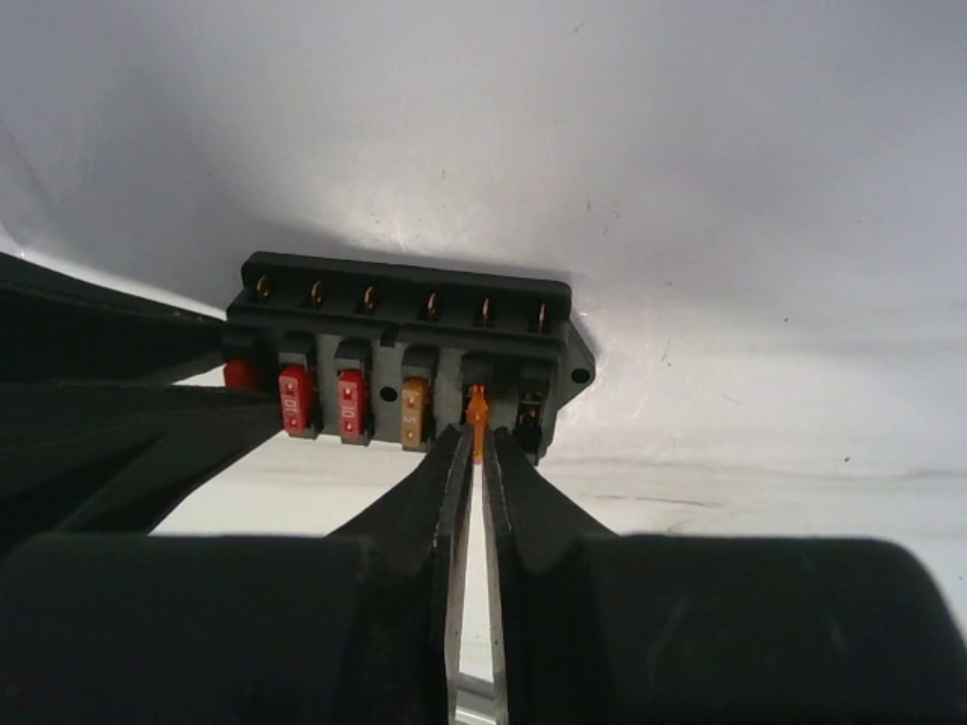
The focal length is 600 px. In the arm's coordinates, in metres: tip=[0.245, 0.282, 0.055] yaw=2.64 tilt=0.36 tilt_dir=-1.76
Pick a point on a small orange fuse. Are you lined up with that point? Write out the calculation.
Small orange fuse: at (478, 411)
Spot straight below the gripper: (466, 434)
Gap right in the image ≈ 0.003 m
Gap up in the image ≈ 0.004 m
Image right, in the arm's axes = (cos(yaw), sin(yaw)) = (cos(2.64), sin(2.64)) = (-0.877, 0.481)
Image up, in the arm's axes = (-sin(yaw), cos(yaw)) = (-0.481, -0.877)
Move = gap right × image right + gap up × image up = 0.003 × (-0.877, 0.481) + 0.004 × (-0.481, -0.877) = (-0.005, -0.002) m
Goal = tip + move = (0.245, 0.282) + (-0.005, -0.002) = (0.240, 0.280) m
Length of the move = √((-0.005)² + (-0.002)²) = 0.005 m
Lined up (within 0.02 m)? 0.005 < 0.02, so yes
